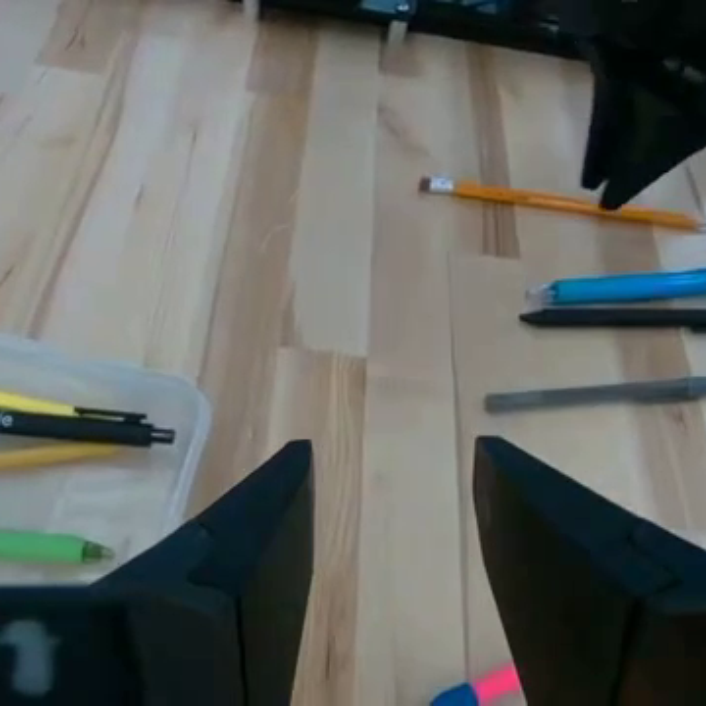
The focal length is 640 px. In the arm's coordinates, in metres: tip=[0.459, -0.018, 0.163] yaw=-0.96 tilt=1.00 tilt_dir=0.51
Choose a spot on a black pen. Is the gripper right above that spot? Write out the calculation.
Black pen: pixel (132, 432)
Going straight down, the gripper lands at: (307, 664)
Error right in the picture ≈ -0.078 m
Error up in the picture ≈ 0.083 m
Picture right, in the arm's axes = (cos(yaw), sin(yaw)) = (cos(-0.96), sin(-0.96)) = (0.574, -0.819)
Picture up, in the arm's axes = (-sin(yaw), cos(yaw)) = (0.819, 0.574)
Move = error right × picture right + error up × picture up = -0.078 × (0.574, -0.819) + 0.083 × (0.819, 0.574) = (0.023, 0.112) m
Target = tip + move = (0.459, -0.018) + (0.023, 0.112) = (0.482, 0.094) m
Distance to move = √(0.023² + 0.112²) = 0.114 m
Lined up (within 0.02 m)? 0.114 ≥ 0.02, so no
